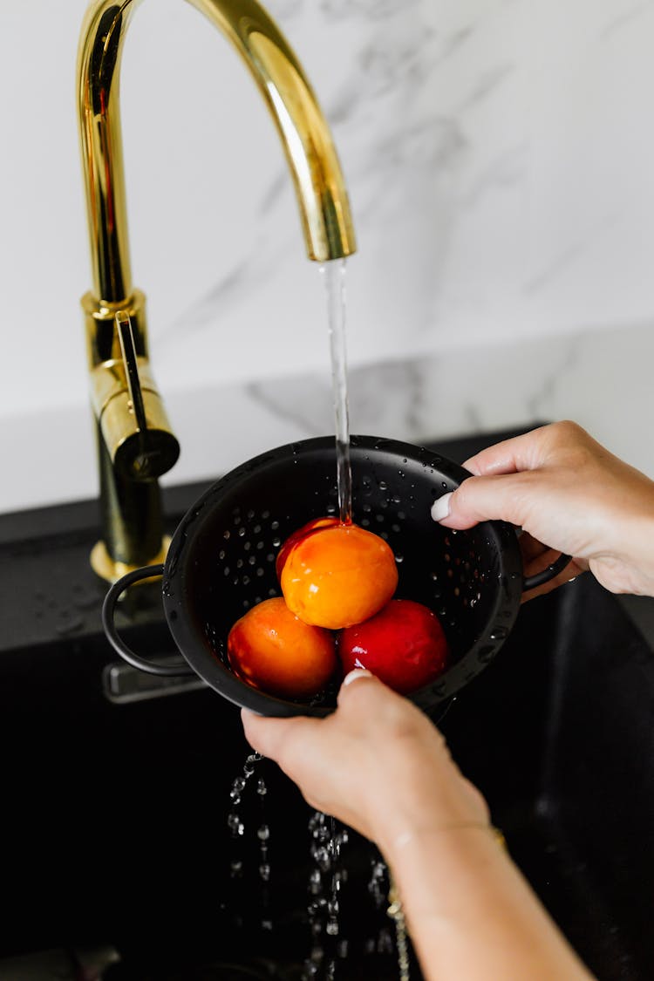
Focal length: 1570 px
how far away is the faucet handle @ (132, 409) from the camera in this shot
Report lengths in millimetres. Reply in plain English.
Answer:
In camera coordinates, the faucet handle @ (132, 409) has a depth of 892 mm.
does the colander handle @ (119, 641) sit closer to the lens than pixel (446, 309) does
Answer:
yep
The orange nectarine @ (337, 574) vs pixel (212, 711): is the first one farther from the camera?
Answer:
nope
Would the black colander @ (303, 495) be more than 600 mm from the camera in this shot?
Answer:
yep
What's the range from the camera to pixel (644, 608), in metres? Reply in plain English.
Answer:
The distance between the lens and pixel (644, 608) is 0.998 m.
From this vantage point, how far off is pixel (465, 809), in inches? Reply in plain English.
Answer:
Seen from the camera, pixel (465, 809) lies at a depth of 29.3 in.
